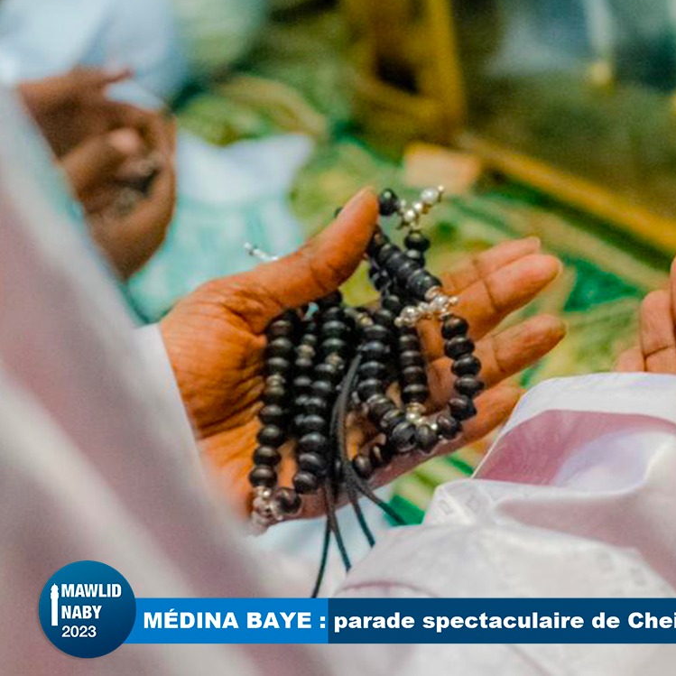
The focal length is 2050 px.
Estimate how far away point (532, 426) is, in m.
0.758
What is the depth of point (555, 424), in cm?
75.3
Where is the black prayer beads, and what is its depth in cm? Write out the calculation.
Position in the image: (357, 382)
Edge pixels: (261, 528), (439, 189)
Apparent size = √((439 - 261)² + (528 - 189)²) = 383 px
Actual size ≈ 16.0 cm
Distance = focal length × actual size / apparent size = 2050 × 16.0 / 383 = 85.6 cm
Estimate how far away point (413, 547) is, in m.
0.705
